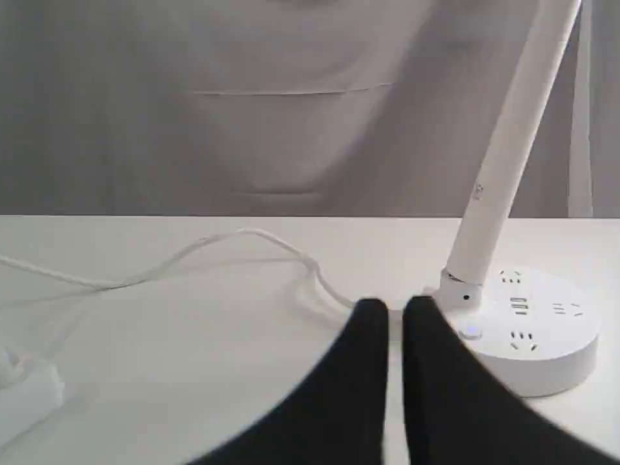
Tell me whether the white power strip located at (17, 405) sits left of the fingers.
yep

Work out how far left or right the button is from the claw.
right 2.6 inches

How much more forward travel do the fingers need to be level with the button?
10.8 inches

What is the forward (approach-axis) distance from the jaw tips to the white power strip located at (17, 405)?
8.2 inches

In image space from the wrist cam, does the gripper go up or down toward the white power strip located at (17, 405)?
down

